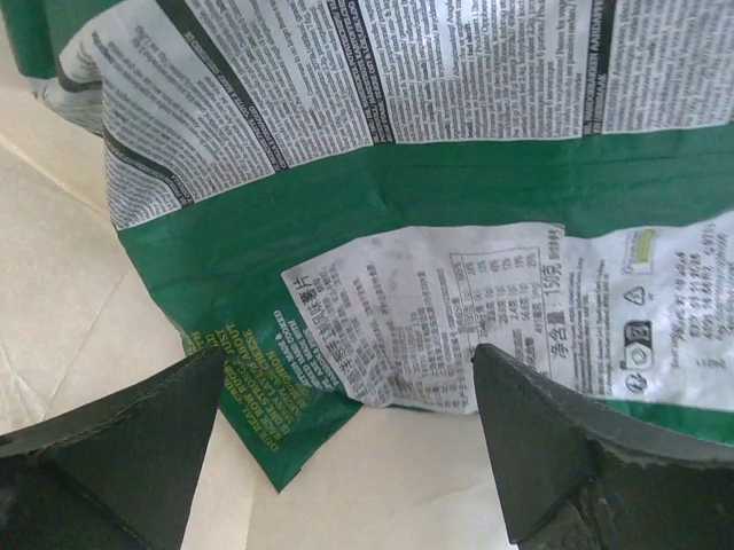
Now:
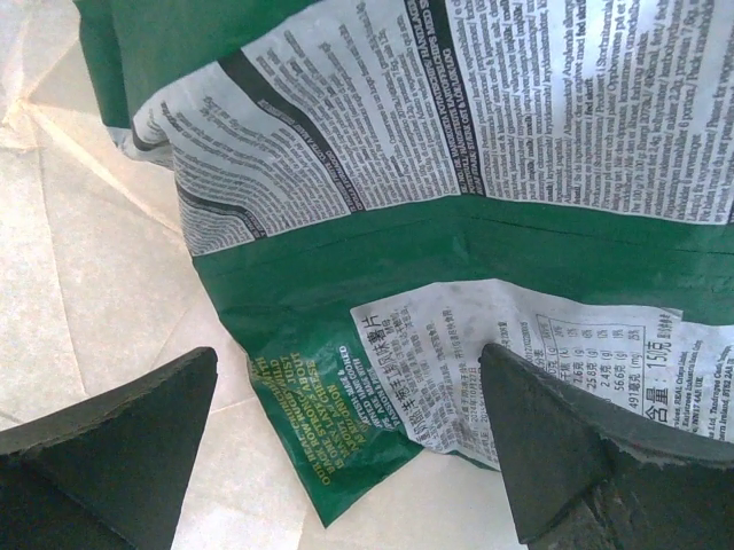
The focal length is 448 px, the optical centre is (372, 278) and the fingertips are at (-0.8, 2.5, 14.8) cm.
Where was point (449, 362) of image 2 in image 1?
[377, 317]
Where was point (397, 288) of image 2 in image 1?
[323, 246]
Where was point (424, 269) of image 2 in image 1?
[347, 225]
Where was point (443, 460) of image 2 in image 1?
[382, 413]
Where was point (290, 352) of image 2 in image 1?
[225, 323]
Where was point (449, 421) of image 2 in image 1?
[384, 377]
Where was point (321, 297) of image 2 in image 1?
[252, 262]
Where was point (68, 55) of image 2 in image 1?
out of view
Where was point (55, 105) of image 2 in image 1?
out of view
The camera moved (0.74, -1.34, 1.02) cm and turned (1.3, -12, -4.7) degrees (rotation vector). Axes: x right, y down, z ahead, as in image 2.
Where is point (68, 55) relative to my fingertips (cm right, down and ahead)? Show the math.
Match in image 1: out of view, so can't triangulate
Depth by eye ≈ 20.1 cm
Right of the camera ≈ -13.9 cm
Down from the camera ≈ -10.2 cm
Offset = (right, down, depth) − fingertips = (-13.9, -10.2, 20.1) − (-0.8, 2.5, 14.8) = (-13.1, -12.7, 5.3) cm
Is that point where the fingertips would close? no
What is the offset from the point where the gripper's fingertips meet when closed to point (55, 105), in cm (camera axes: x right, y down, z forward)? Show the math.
Match in image 1: out of view, so can't triangulate
Depth by eye ≈ 22.0 cm
Right of the camera ≈ -15.8 cm
Down from the camera ≈ -8.6 cm
Offset = (right, down, depth) − fingertips = (-15.8, -8.6, 22.0) − (-0.8, 2.5, 14.8) = (-15.0, -11.1, 7.2) cm
Is that point where the fingertips would close? no
